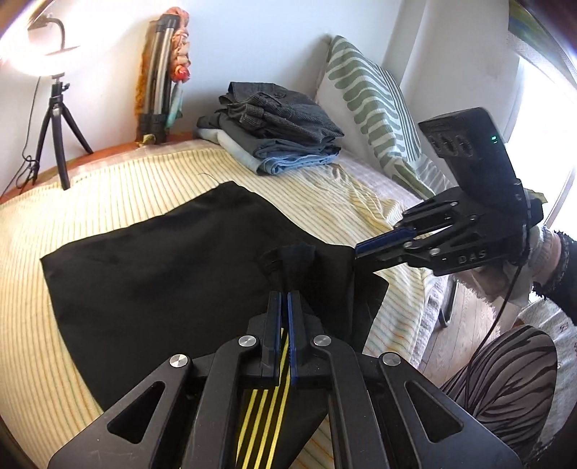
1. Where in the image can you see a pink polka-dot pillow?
Not found.
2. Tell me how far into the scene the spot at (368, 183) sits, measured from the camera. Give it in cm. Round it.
45
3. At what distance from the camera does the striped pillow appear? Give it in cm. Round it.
54
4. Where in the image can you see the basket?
Can't see any basket.
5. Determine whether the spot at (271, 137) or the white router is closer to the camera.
No white router in view.
